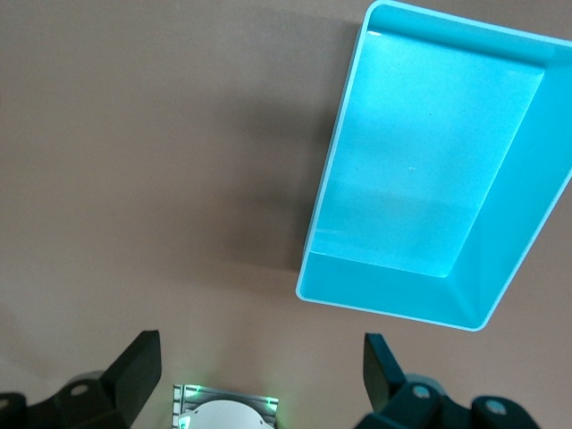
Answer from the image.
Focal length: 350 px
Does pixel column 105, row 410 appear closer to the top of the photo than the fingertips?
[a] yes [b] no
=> b
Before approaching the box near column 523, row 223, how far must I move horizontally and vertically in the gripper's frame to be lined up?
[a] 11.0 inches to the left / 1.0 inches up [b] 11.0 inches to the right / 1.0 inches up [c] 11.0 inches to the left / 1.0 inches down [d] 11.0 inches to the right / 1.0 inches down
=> b
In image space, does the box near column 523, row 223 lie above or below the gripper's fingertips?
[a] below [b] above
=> b
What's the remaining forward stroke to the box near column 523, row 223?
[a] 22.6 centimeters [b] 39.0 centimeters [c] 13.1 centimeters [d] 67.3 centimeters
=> a
